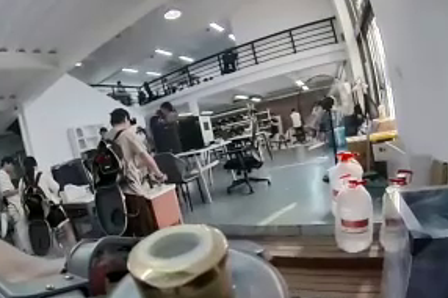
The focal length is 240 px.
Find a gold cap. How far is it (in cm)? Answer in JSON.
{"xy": [179, 267], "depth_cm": 6.3}
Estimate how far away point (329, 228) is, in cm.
187.8
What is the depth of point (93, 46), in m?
2.611
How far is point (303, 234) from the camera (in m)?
2.009
